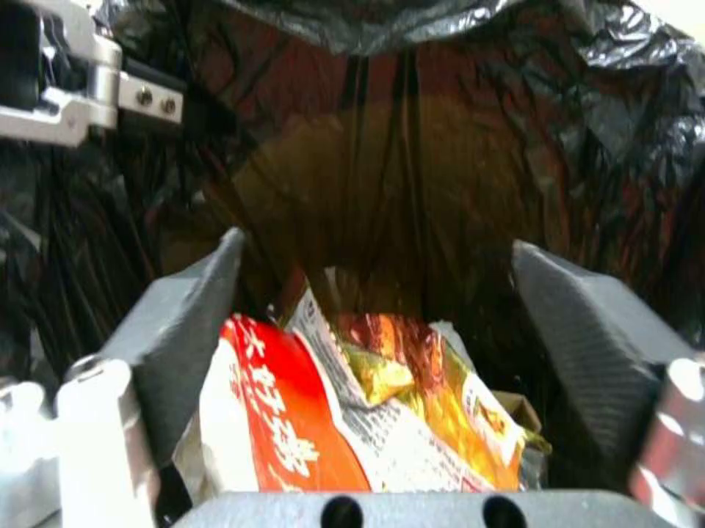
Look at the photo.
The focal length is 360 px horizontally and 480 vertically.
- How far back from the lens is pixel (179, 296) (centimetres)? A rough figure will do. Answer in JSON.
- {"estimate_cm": 9}
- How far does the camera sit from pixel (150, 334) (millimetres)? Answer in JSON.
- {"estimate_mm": 81}
